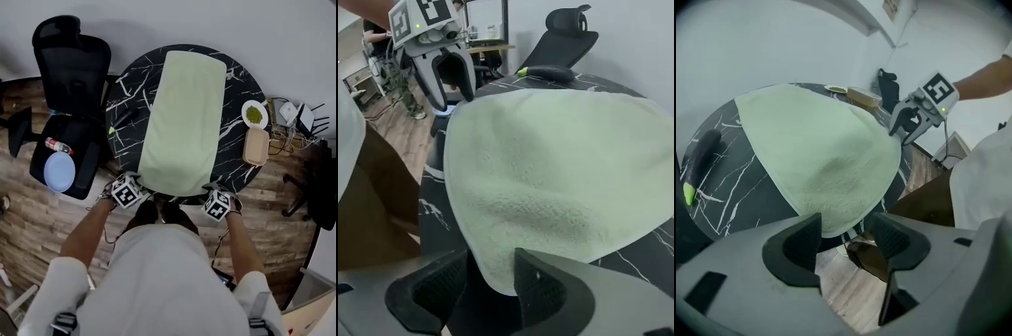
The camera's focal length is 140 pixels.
how far away is the towel @ 566,170 from the camera in this shot
[centimetres] Reply in plain English. Maybe 13.5 centimetres.
how far away is the surface at 416,157 from the camera in this shot
[centimetres] Reply in plain English. Maybe 116.3 centimetres.
how far away is the surface at 490,117 from the camera in this shot
[centimetres] Reply in plain English. Maybe 20.6 centimetres.
how far away is the surface at 508,218 from the camera in this shot
[centimetres] Reply in plain English. Maybe 11.2 centimetres.
how far away is the surface at 406,125 from the camera in this shot
[centimetres] Reply in plain English. Maybe 155.1 centimetres.
how far away is the surface at 532,282 from the camera in this shot
[centimetres] Reply in plain English. Maybe 6.7 centimetres.
